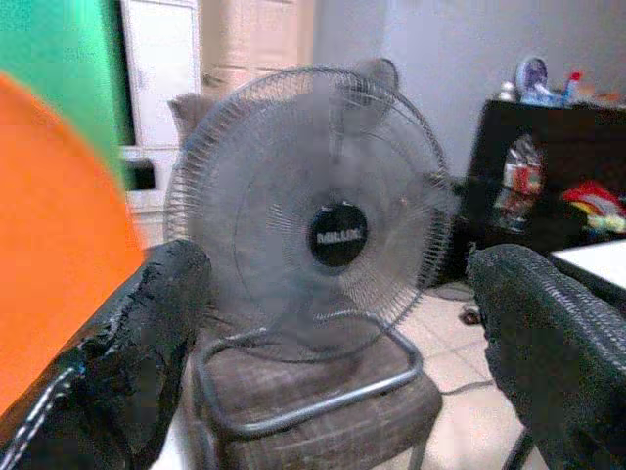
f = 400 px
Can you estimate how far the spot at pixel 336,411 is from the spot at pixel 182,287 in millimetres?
about 709 millimetres

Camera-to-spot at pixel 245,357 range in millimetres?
about 739 millimetres

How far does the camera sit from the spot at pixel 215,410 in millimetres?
about 637 millimetres

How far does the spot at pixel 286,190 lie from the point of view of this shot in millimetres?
about 508 millimetres

